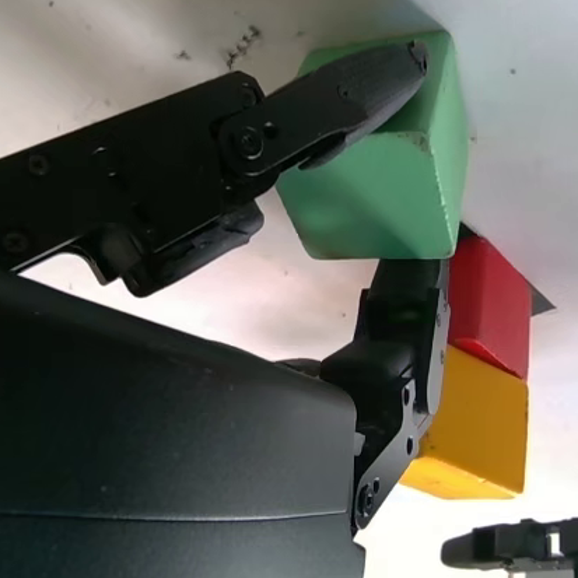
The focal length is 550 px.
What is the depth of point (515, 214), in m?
0.22
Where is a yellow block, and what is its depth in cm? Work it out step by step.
Pixel: (473, 444)
Edge pixels: (457, 498), (503, 371)
Size in pixels = √((503 − 457)² + (498 − 371)²) = 135 px
Real size ≈ 5.3 cm
Distance = focal length × real size / size in pixels = 550 × 5.3 / 135 = 21.6 cm
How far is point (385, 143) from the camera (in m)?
0.13
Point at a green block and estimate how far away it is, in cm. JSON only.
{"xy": [384, 200], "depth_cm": 14.5}
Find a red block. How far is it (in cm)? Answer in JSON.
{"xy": [489, 294], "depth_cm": 22.2}
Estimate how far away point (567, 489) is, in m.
0.50
